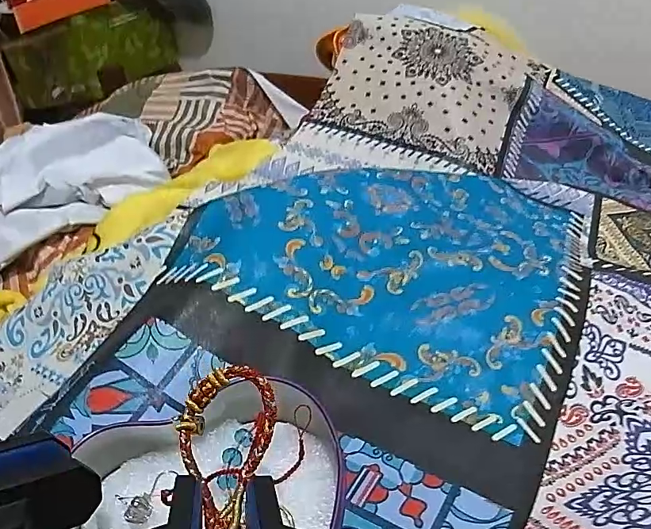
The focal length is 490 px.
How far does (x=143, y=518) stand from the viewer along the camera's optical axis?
0.136 m

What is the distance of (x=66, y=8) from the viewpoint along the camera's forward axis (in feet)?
3.787

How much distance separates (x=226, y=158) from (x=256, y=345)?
36.0 centimetres

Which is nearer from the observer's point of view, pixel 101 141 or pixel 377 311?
pixel 377 311

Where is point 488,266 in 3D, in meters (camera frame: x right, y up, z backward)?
(0.094, 0.003, -0.272)

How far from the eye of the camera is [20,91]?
55.77 inches

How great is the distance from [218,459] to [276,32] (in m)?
1.598

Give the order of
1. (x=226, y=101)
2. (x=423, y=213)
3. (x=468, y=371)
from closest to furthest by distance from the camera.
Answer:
1. (x=468, y=371)
2. (x=423, y=213)
3. (x=226, y=101)

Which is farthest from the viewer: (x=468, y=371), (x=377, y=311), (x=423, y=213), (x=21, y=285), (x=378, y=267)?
(x=21, y=285)

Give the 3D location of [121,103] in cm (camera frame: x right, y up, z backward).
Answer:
(-43.6, 38.7, -101.2)

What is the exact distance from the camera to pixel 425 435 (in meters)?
0.196

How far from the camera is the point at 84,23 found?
121.1cm

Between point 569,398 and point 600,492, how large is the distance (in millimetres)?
59

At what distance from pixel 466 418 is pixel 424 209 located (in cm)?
15.2

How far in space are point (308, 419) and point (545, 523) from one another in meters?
0.102

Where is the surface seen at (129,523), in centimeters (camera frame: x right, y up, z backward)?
(-6.2, -8.4, -13.4)

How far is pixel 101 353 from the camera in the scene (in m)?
0.222

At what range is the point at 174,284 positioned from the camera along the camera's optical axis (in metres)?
0.254

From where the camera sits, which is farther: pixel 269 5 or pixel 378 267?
pixel 269 5

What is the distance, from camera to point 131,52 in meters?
1.399

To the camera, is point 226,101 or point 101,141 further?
point 226,101

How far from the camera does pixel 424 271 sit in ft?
0.877

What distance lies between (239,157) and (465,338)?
37.5 centimetres
